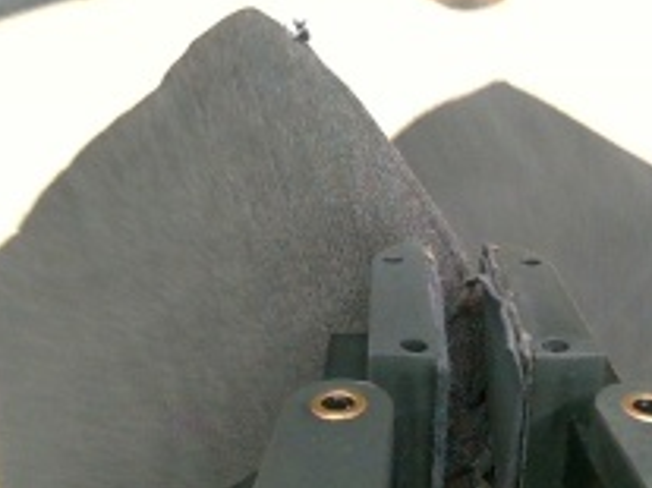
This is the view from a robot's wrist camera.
cloth pixel: (206, 234)
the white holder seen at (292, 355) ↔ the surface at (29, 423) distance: not in the image
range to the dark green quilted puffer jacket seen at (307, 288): no dark green quilted puffer jacket visible
